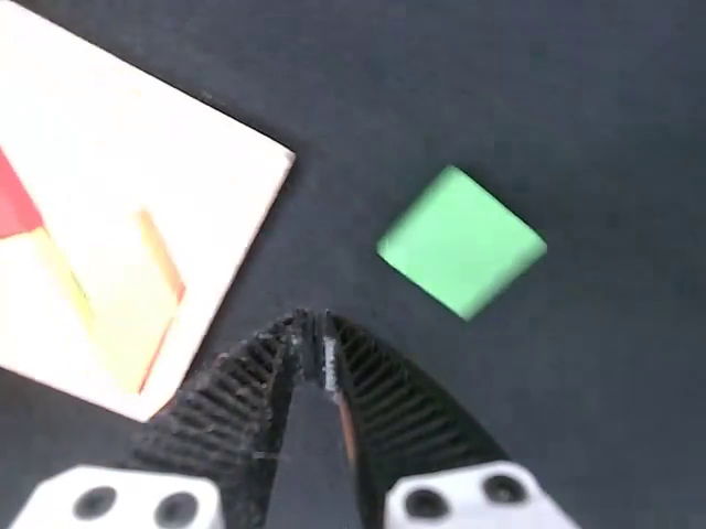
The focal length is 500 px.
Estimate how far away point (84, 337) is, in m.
0.188
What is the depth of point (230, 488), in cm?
7.8
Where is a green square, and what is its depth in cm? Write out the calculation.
Position in the image: (459, 245)
Edge pixels: (424, 289), (500, 203)
Span in the image = sqrt((500 - 424)^2 + (289 - 203)^2) = 115 px
True span: about 3.7 cm
Distance = focal length * true span / span in the image = 500 * 3.7 / 115 = 16.1 cm
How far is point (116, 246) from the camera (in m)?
0.173
